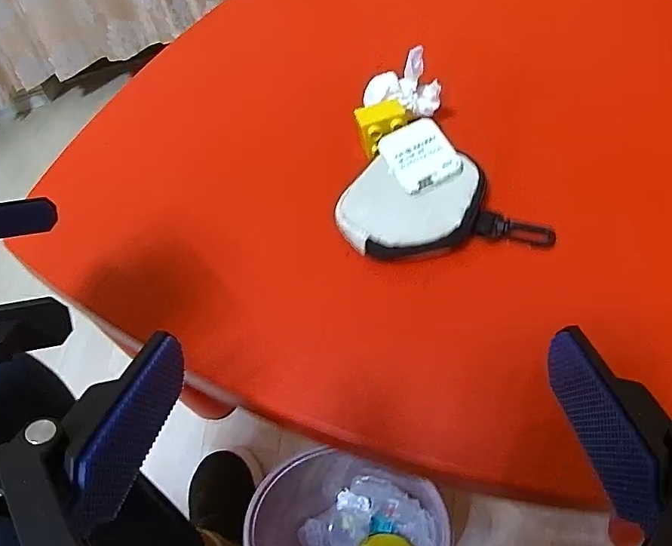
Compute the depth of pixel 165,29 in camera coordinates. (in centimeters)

125.8 cm

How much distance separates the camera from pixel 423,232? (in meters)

0.248 m

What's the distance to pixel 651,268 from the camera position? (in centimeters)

21.5 cm

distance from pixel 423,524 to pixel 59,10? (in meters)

1.730 m

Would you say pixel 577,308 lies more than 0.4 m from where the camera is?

no

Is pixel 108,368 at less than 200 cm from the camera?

yes

